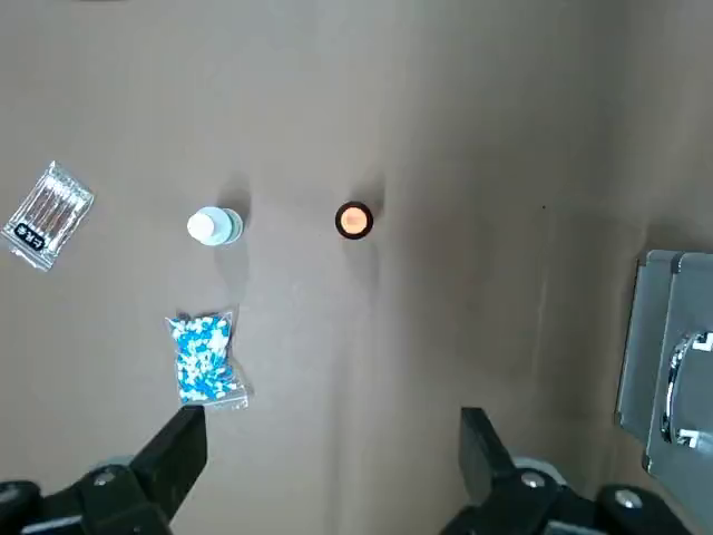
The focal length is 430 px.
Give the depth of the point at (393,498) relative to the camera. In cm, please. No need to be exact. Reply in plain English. The z-distance from the camera to the point at (393,498) is 61 cm.
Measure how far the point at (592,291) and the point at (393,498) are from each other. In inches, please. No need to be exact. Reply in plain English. The direct distance between the point at (592,291) and the point at (393,498) works out to 16 in.
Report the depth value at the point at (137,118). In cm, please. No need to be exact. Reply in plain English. In camera coordinates, the point at (137,118) has a depth of 55 cm.
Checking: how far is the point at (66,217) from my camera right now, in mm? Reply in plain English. The point at (66,217) sits 566 mm from the camera.
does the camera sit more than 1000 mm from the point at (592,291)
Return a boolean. false
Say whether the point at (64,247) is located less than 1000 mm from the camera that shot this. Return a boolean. true
